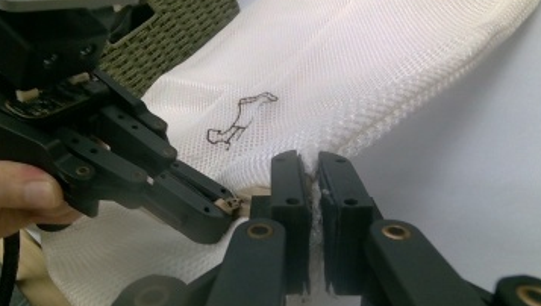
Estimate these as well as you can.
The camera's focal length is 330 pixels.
Taking depth into account, the surface at (496, 67) and the surface at (228, 6) are 42.4 cm apart.
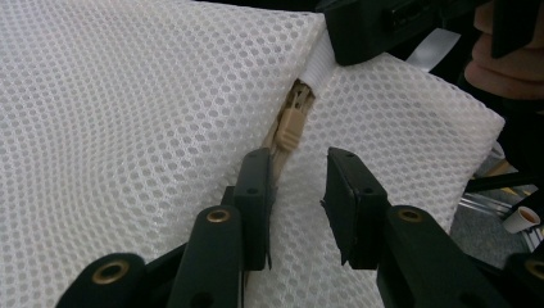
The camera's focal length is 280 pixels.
Taking depth into account, the surface at (225, 131) and the surface at (474, 90) are 15.0 cm apart.
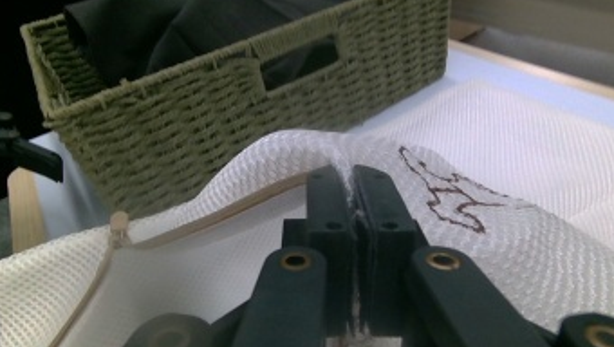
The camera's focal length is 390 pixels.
Taking depth into account, the surface at (392, 205) and the surface at (369, 46) are 31.3 cm apart.
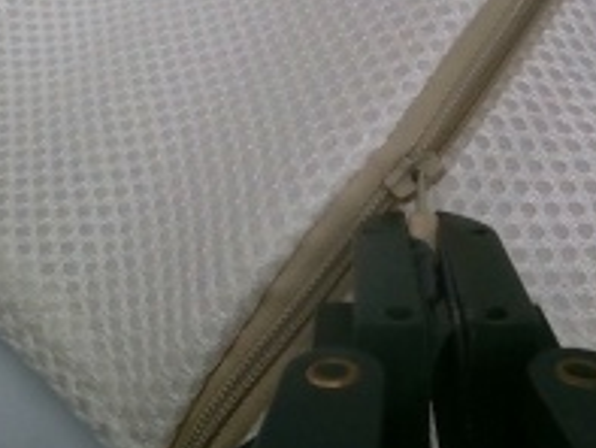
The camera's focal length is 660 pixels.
Taking depth into account, the surface at (452, 270) and the surface at (394, 180) are 3.4 cm apart.
